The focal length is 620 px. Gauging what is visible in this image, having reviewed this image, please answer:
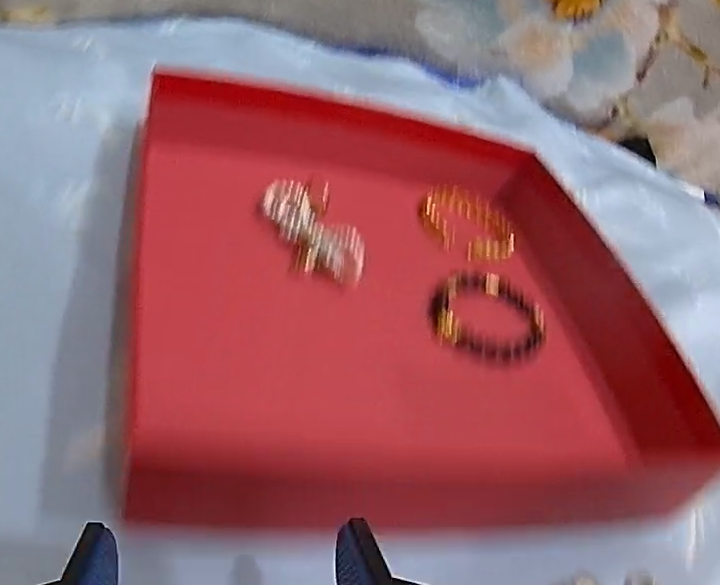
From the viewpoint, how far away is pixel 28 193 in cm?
26.1

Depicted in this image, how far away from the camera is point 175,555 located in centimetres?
16.2

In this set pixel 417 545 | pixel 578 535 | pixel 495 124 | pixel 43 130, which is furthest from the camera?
pixel 495 124

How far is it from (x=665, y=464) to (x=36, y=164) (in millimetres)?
311

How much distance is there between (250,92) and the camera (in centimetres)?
32.5

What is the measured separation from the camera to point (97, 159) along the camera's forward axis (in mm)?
298

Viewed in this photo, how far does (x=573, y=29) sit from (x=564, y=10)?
0.022 meters

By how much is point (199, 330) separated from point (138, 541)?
0.094 m

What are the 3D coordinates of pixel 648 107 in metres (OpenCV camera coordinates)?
(0.291, -0.185, 0.546)

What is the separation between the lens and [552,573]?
20.7cm

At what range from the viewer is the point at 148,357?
0.706 ft

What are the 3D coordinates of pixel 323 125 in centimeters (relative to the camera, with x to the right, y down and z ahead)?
(-1.8, -9.6, 34.9)

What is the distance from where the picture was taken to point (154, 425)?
194mm

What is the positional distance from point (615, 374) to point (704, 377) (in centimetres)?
12.0

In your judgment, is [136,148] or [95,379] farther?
[136,148]

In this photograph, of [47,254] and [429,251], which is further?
[429,251]

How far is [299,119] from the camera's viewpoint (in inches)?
13.51

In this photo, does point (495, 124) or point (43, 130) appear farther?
point (495, 124)

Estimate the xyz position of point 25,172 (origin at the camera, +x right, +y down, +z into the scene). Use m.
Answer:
(-0.162, -0.065, 0.270)

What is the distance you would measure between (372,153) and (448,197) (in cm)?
5.7

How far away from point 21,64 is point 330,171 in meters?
0.210

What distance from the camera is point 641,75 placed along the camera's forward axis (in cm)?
51.7

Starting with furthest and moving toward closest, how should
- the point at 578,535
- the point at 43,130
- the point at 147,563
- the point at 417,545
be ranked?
the point at 43,130, the point at 578,535, the point at 417,545, the point at 147,563
